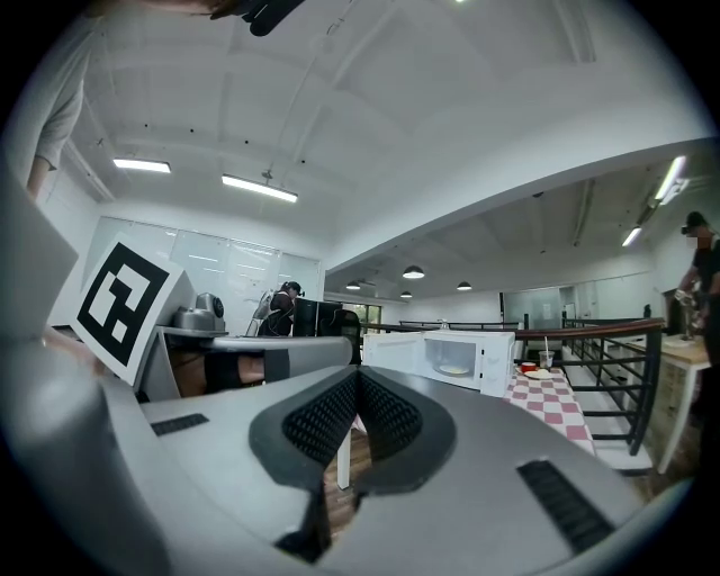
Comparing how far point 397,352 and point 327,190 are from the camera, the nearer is point 397,352.
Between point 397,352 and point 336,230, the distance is 3.69 meters.
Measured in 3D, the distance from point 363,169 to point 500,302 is 5.67 meters.
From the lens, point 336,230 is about 3.95 meters away.
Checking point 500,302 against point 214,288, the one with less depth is point 214,288.
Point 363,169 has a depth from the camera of 2.87 meters.
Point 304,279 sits 3.74 meters from the camera.
